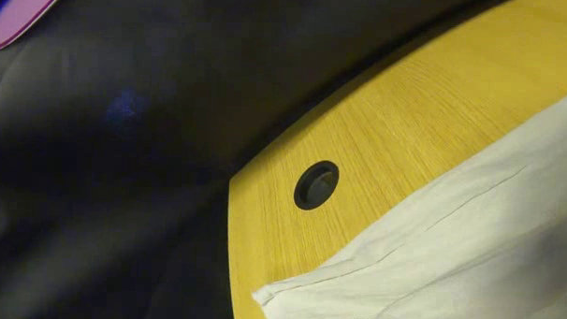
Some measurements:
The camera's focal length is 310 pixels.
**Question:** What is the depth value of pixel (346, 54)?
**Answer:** 33.3 cm or so.

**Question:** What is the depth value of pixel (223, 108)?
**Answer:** 35.2 cm or so.

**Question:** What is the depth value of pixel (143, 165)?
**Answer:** 37.2 cm or so.

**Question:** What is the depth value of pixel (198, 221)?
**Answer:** 44.8 cm or so.

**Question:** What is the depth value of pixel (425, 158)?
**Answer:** 23.2 cm or so.

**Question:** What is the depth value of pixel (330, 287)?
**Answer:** 17.9 cm or so.

